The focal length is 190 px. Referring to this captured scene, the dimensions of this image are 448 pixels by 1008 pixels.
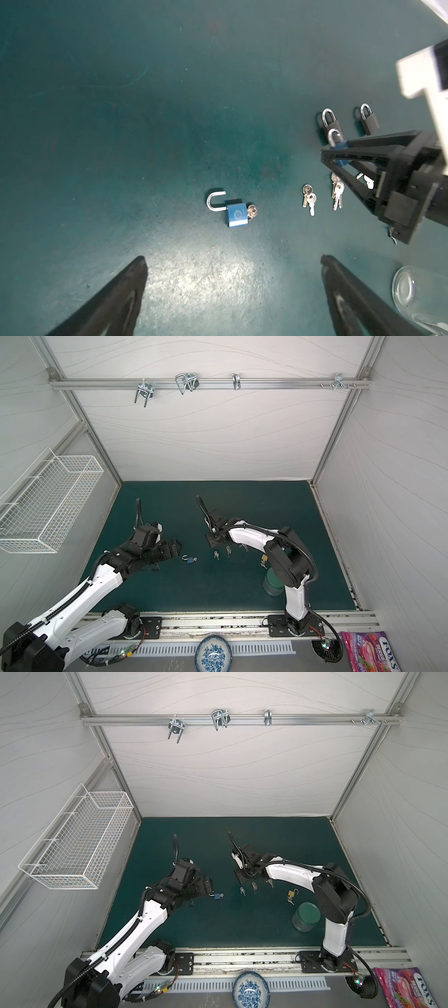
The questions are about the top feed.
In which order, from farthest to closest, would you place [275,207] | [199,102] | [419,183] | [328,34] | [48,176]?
[328,34]
[275,207]
[199,102]
[48,176]
[419,183]

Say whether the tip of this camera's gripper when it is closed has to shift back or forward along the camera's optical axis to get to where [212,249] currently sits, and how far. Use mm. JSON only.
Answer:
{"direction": "forward", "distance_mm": 125}

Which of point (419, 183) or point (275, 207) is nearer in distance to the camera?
point (419, 183)

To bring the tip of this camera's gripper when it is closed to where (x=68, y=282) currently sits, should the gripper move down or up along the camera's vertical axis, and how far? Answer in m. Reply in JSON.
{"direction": "down", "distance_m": 0.046}

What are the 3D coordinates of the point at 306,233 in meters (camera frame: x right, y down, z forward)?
(0.120, 0.087, 0.270)

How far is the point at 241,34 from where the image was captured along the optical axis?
248 mm

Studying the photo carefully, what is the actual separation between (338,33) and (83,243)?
46.1cm

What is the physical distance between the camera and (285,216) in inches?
10.18

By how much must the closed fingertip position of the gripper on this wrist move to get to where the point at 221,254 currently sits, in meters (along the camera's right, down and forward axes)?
(-0.006, 0.047, 0.129)

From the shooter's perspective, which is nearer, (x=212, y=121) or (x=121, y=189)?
(x=121, y=189)

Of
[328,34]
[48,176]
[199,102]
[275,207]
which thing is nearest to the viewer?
[48,176]

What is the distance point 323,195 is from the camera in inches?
11.22

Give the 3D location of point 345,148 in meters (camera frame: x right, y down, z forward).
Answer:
(0.135, -0.020, 0.202)

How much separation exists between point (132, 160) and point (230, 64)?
162 mm

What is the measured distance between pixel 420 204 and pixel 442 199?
2.5 cm

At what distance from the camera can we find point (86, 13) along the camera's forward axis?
0.188 metres

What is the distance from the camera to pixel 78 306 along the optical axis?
177 millimetres

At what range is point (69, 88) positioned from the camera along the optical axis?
0.181m

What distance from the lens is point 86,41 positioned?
0.613ft

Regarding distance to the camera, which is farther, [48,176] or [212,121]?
[212,121]

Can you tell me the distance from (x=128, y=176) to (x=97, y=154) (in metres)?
0.034

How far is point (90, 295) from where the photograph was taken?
0.181 meters

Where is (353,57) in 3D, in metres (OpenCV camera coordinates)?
(0.239, -0.192, 0.329)

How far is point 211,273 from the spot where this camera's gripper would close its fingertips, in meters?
0.141

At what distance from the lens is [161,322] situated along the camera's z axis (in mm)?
200

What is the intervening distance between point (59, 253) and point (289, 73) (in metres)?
0.330

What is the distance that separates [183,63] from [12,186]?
7.45 inches
